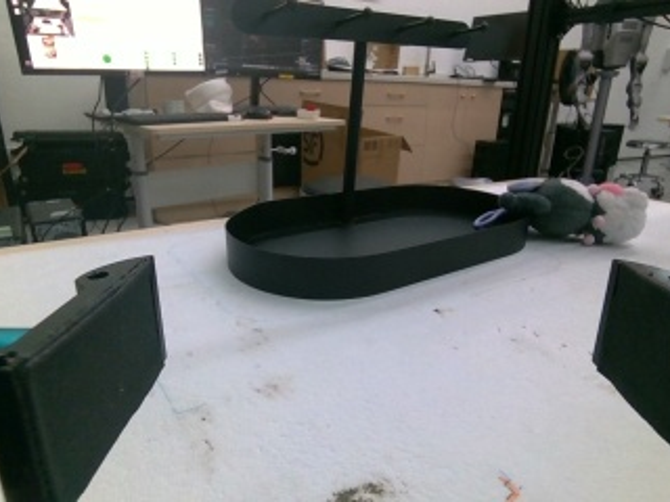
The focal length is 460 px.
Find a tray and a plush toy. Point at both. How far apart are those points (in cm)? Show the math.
Tray: pixel (338, 245), depth ≈ 40.5 cm
Plush toy: pixel (595, 214), depth ≈ 41.9 cm
Difference in the image plane ≈ 24.0 cm
Depth difference = 41.9 − 40.5 = 1.4 cm
Total distance = √(difference in the image plane² + depth difference²) = √(24.0² + 1.4²) = 24.0 cm
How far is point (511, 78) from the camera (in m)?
3.517
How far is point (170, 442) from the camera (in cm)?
18.3
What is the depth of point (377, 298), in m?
0.310
